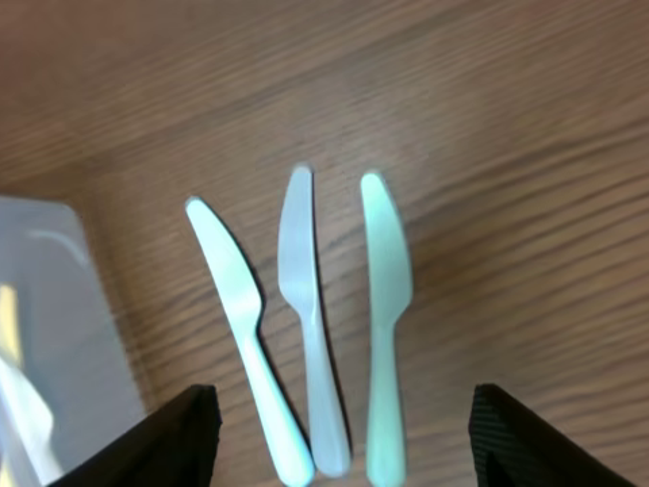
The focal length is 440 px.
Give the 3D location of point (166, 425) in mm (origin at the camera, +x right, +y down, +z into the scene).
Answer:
(-26, 30, 73)

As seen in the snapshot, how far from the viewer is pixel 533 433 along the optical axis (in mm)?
68

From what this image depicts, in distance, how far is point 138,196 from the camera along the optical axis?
26.0cm

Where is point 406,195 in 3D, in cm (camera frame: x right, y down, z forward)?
(4.4, -2.6, 23.5)

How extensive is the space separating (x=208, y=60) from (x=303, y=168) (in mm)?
82

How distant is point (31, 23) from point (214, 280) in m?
0.19

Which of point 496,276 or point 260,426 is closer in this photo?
point 496,276

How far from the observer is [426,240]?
0.771 feet

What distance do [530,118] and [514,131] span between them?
0.01m

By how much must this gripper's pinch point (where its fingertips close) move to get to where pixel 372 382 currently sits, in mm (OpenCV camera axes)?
(24, 43, 150)

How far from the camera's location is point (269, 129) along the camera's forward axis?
0.802 ft

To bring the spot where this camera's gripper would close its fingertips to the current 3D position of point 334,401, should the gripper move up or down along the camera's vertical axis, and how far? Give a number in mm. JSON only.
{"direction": "down", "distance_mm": 55}

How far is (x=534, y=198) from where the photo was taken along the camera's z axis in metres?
0.22

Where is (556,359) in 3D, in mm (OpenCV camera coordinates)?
(124, 62, 229)

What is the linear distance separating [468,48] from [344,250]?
125 mm

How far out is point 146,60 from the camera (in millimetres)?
253

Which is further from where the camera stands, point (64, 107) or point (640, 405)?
point (64, 107)

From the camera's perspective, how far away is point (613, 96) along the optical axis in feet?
0.70

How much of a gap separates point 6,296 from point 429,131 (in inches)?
10.74

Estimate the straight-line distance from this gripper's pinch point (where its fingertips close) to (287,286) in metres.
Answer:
0.15

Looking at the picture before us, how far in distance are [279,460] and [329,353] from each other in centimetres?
7.0

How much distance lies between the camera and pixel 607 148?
0.712 ft

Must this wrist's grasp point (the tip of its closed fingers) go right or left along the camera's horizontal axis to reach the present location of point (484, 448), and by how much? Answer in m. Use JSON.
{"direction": "right", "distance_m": 0.029}

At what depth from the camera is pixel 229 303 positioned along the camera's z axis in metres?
0.25

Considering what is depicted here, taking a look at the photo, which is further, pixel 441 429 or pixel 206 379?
pixel 206 379
